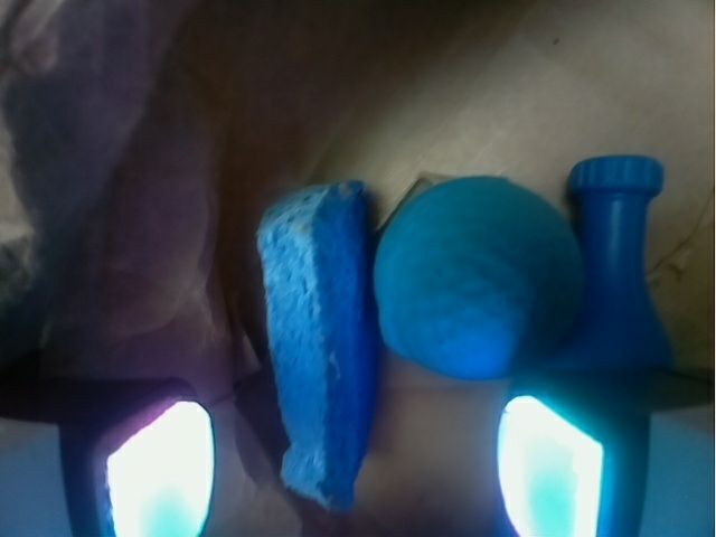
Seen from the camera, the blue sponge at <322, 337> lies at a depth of 7.1 centimeters.
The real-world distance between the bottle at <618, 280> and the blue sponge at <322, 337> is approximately 6.3 centimeters.
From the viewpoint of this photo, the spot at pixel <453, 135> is 8.8 centimeters away.
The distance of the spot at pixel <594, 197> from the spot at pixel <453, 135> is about 3.4 centimeters.
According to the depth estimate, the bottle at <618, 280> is 7.4 centimeters from the camera.
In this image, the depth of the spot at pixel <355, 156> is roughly 9.2 centimeters.
